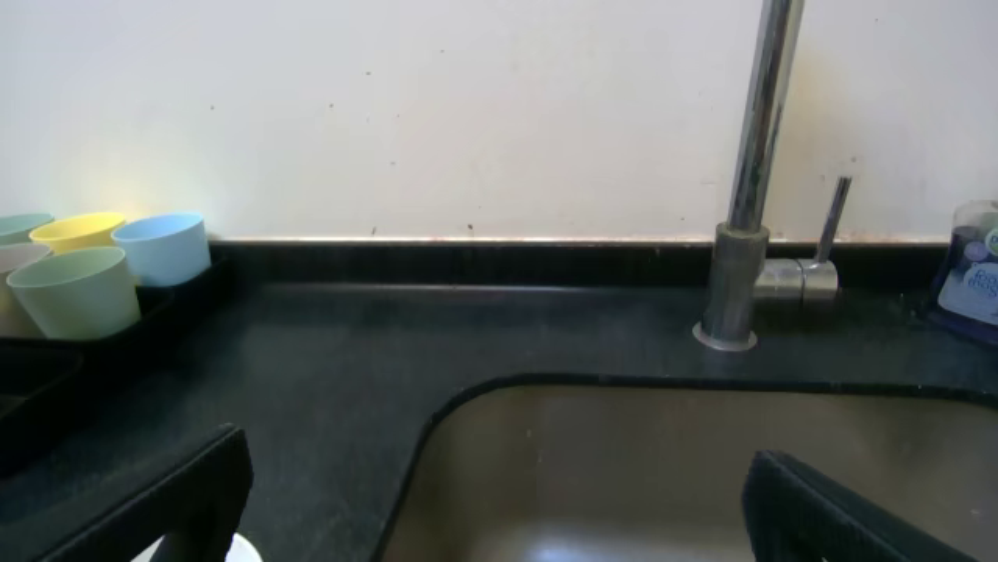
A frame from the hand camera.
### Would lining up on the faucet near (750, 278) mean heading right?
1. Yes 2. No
1

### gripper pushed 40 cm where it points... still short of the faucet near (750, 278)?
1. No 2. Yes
1

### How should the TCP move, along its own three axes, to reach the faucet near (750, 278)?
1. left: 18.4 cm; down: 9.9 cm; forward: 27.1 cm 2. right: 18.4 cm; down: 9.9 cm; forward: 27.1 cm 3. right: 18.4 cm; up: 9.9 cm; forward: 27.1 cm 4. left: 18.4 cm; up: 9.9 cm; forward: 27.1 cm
2

